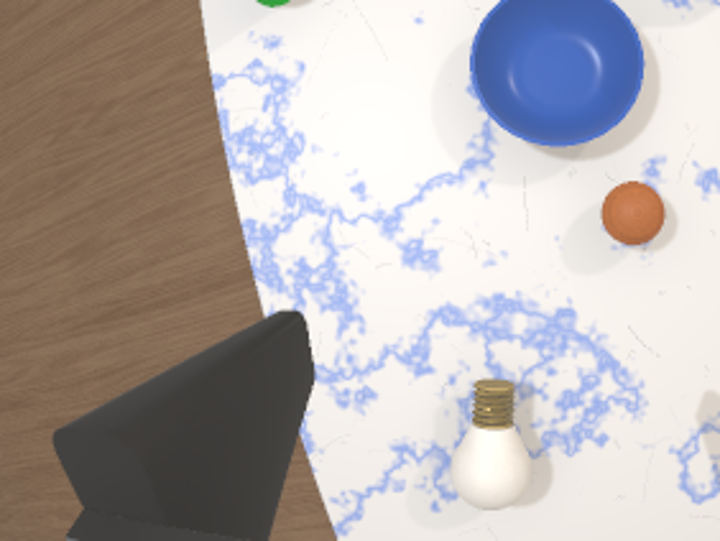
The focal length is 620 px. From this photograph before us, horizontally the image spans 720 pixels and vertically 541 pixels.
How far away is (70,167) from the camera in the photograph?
1.254 m

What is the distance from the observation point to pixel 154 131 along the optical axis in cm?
117.9

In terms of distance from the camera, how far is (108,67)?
1.214 meters

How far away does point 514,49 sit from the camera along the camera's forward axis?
36.9 centimetres

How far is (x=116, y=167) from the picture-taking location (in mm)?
1212

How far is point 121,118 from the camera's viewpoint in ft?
3.953

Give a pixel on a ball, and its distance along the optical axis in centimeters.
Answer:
(634, 213), 32.3 centimeters

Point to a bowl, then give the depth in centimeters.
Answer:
(557, 65), 36.3 centimeters

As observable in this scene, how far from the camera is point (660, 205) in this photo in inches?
12.77

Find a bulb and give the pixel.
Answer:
(491, 450)
